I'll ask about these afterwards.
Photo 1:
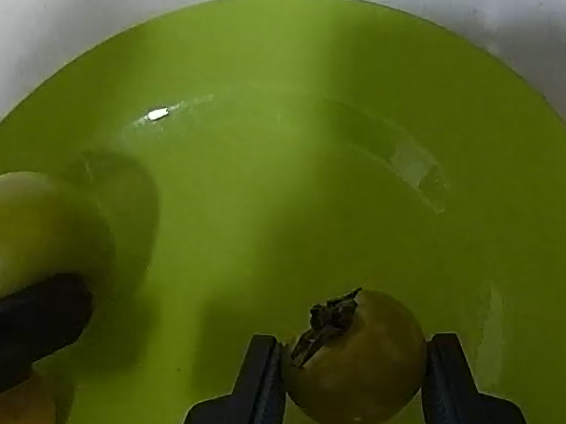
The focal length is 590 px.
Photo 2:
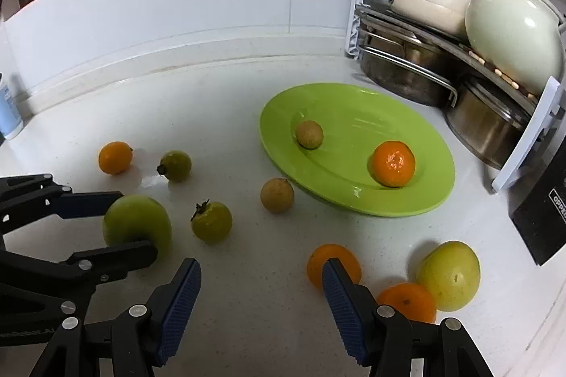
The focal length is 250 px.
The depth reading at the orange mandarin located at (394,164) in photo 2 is 7.3 inches.
